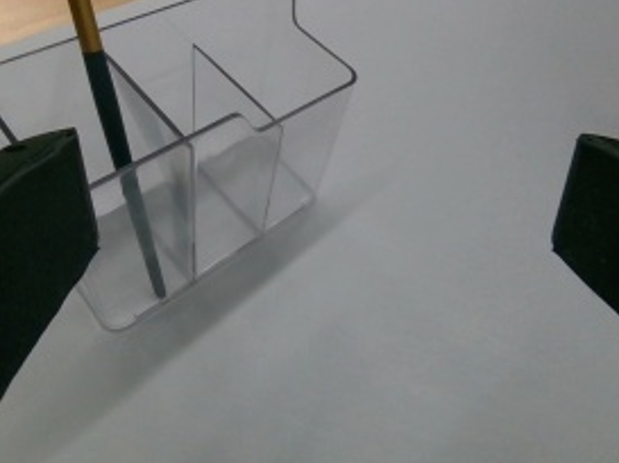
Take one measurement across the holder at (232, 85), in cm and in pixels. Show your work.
Real size ≈ 11.1 cm
Edge pixels: (131, 18), (248, 241)
Apparent size = sqrt((248 - 131)^2 + (241 - 18)^2) = 252 px
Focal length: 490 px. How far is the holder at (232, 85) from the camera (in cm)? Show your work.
Distance = focal length * real size / apparent size = 490 * 11.1 / 252 = 21.6 cm
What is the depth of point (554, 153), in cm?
32.5
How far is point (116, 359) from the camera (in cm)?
20.6
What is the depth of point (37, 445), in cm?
18.3
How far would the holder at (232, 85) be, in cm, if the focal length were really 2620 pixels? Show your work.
Distance = focal length * real size / apparent size = 2620 * 11.1 / 252 = 115.4 cm
